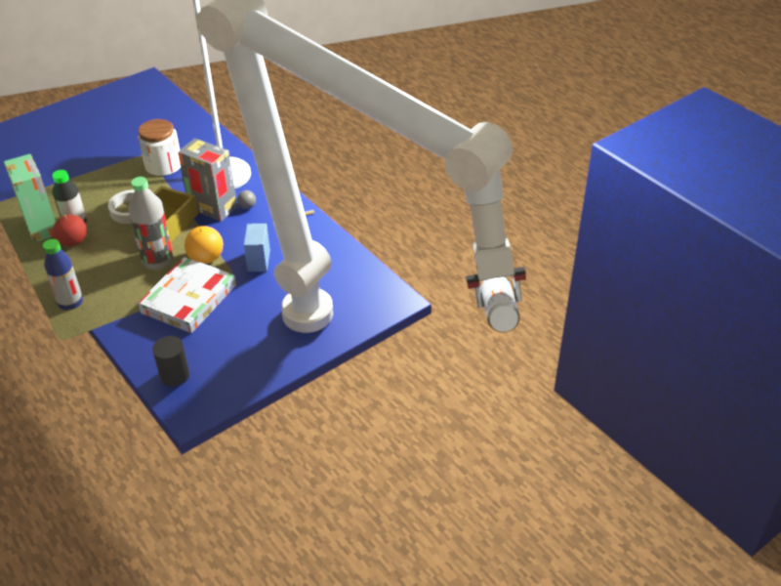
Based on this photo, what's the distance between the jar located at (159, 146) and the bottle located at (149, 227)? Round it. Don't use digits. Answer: Thirty-three centimetres.
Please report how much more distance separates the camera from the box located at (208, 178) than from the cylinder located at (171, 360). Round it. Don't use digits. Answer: Thirty-three centimetres.
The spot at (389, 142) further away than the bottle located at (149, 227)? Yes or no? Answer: Yes.
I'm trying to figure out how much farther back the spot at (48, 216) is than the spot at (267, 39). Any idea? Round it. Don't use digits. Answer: Fifty-eight centimetres.
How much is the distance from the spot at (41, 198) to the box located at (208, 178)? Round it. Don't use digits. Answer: Thirty-six centimetres.
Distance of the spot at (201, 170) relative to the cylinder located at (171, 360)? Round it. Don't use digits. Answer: Fifty-one centimetres.
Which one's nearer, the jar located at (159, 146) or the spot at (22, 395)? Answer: The jar located at (159, 146).
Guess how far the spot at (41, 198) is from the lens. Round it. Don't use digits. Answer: Two hundred six centimetres.
